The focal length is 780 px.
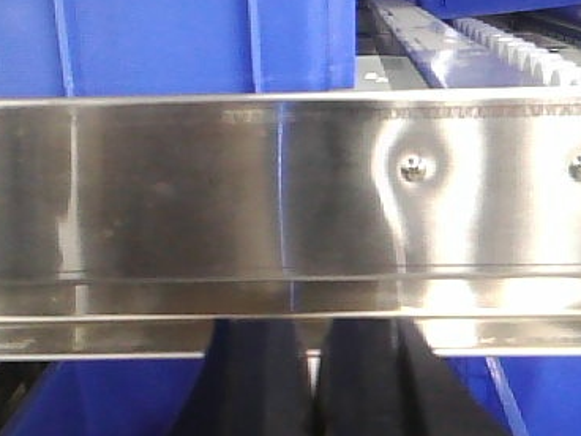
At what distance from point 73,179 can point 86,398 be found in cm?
72.4

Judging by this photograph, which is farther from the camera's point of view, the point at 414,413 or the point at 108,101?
the point at 108,101

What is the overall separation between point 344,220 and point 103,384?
2.419 feet

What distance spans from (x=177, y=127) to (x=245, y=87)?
0.109ft

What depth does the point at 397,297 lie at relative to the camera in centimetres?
28.2

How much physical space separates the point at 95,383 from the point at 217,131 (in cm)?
73.9

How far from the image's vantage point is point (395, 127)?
10.30 inches

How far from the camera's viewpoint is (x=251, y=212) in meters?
0.275

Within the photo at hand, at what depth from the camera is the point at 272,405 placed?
0.092 m

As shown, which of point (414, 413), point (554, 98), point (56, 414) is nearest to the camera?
point (414, 413)

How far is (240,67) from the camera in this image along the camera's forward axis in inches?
11.17

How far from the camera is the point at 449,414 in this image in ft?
0.289

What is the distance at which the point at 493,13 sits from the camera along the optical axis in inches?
32.92

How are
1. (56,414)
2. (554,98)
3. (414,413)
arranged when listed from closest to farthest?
(414,413)
(554,98)
(56,414)

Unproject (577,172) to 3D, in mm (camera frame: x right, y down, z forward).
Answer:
(98, -15, 265)

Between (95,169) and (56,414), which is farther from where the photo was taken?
(56,414)

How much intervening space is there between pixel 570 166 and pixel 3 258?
202 millimetres

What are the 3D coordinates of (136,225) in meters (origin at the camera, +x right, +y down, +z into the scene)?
(-0.054, 0.002, 0.279)

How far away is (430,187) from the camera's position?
0.269m

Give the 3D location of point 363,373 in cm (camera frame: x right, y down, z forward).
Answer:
(0.9, 2.0, 10.1)

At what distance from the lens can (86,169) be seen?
0.907 feet

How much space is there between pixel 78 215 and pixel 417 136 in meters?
0.123

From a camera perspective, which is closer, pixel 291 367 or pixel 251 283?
pixel 291 367
